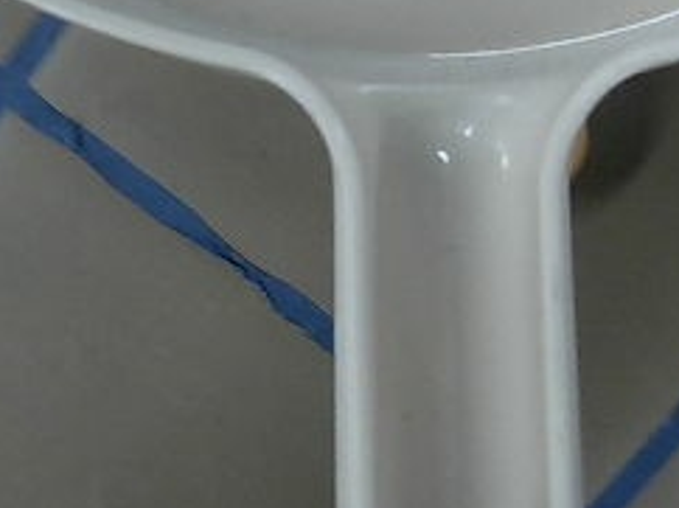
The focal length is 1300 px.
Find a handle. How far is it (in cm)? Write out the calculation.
Location: (458, 461)
Endpoints: (338, 487), (576, 478)
Size in the image = √((576 - 338)² + (487 - 478)²) = 238 px
True size ≈ 2.9 cm
Distance from the camera = focal length · true size / size in the image = 1300 · 2.9 / 238 = 15.8 cm
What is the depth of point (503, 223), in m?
0.169
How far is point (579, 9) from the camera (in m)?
0.228
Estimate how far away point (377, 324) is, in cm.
16.6
